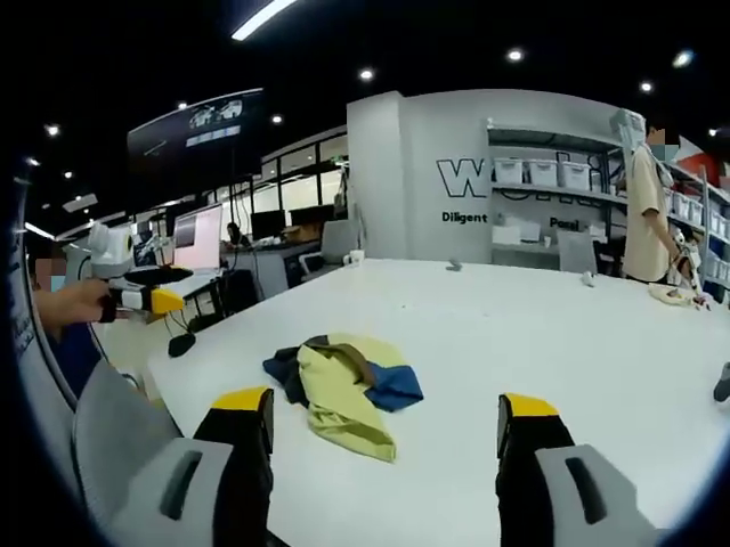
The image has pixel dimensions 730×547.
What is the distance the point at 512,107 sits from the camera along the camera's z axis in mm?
1901

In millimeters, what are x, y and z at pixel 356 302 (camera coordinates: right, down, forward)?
(-68, 53, 741)

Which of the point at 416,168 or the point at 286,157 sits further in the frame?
the point at 286,157

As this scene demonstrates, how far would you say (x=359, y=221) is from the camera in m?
2.74

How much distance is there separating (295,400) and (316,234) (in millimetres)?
2448

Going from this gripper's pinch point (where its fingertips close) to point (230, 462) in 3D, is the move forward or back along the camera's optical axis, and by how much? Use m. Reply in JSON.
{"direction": "back", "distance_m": 0.079}

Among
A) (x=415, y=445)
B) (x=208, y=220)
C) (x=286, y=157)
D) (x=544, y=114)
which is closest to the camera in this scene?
(x=415, y=445)

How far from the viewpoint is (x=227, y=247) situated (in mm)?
3091

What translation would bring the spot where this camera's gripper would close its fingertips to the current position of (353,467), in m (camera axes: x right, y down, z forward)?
(-0.041, 0.159, 0.096)

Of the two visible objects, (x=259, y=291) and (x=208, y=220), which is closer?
(x=208, y=220)

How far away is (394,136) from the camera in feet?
7.90

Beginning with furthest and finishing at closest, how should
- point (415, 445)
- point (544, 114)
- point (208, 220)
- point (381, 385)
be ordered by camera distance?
1. point (544, 114)
2. point (208, 220)
3. point (381, 385)
4. point (415, 445)

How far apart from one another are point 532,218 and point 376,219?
181.3cm

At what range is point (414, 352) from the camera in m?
0.46

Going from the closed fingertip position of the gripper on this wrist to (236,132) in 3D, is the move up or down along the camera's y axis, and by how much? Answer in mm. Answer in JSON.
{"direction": "up", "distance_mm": 570}

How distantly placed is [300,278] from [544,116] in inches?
132.72

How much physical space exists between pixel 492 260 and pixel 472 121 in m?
1.67

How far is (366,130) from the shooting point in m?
2.52

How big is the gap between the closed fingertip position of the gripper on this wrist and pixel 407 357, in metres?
0.33

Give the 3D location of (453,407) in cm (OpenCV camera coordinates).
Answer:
(10.9, 17.8, 30.9)

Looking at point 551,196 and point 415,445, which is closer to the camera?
point 415,445

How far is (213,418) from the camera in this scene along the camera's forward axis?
0.07 metres

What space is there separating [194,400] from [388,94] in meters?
3.23

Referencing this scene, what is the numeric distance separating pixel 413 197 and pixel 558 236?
1747mm

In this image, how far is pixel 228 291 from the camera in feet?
7.84

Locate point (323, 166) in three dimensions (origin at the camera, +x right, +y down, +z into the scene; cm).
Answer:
(-93.9, -201.9, 369.5)

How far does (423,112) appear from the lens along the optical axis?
239.1 centimetres
